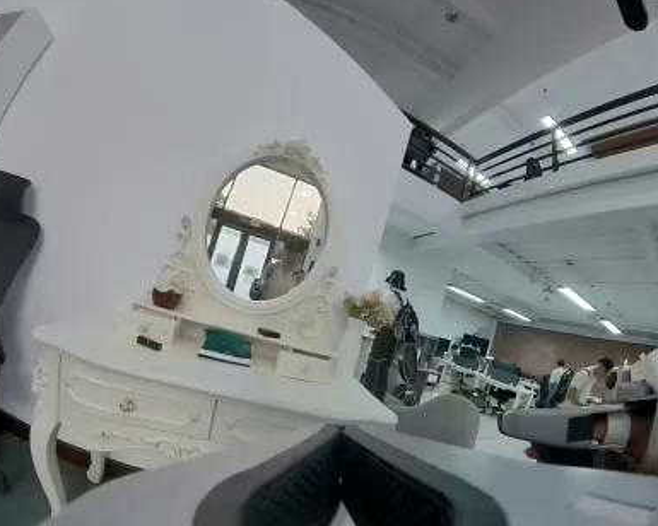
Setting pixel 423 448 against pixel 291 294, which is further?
pixel 291 294

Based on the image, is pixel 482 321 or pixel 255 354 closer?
pixel 255 354

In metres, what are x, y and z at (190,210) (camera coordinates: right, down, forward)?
(-0.513, -0.205, 0.908)

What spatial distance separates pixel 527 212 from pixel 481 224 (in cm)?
71.5

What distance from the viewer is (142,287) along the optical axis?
0.829 meters

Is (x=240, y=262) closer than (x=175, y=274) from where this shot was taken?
No

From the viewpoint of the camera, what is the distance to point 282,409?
0.553 meters

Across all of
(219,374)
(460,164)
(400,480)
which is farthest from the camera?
(460,164)

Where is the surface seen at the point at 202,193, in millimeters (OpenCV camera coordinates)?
(-474, -270, 924)

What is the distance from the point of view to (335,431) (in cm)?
9.6

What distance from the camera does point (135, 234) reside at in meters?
0.842

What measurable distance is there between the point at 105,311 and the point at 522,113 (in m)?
4.536

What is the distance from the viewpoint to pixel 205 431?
0.512 metres

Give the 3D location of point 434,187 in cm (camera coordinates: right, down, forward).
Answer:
(144.1, -107.4, 339.8)

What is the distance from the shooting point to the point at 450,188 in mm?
3643

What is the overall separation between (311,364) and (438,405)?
715 mm

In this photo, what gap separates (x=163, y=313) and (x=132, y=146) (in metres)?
0.697

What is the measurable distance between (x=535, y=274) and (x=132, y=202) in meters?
5.083

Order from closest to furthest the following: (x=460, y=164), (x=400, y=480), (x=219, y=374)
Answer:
(x=400, y=480) → (x=219, y=374) → (x=460, y=164)

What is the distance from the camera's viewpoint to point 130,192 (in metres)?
0.853

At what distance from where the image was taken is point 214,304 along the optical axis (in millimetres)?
902

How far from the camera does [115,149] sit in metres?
0.847

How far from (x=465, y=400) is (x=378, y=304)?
62.3 centimetres
